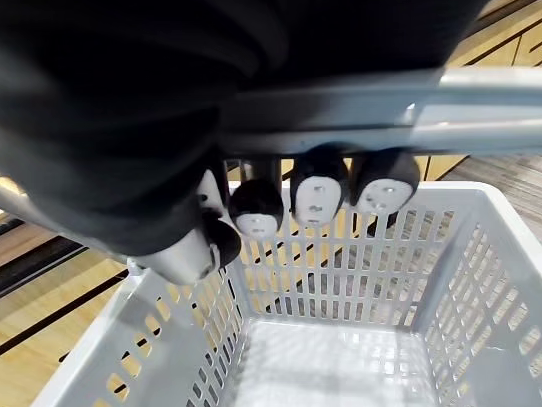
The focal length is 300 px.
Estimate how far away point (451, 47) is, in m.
0.06
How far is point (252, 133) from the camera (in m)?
0.08
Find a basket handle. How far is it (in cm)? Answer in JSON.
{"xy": [507, 106], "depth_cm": 6.7}
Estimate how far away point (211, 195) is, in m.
0.08
